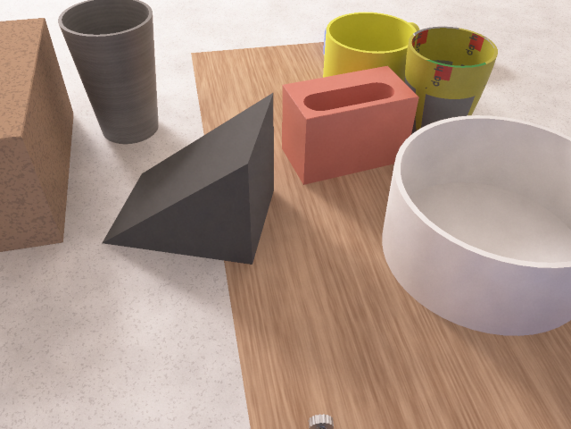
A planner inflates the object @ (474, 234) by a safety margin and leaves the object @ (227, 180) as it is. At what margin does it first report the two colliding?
About 94 mm

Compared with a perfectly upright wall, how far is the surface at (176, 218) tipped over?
About 0°

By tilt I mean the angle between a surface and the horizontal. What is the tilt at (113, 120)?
About 84°

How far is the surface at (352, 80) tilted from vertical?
About 90°

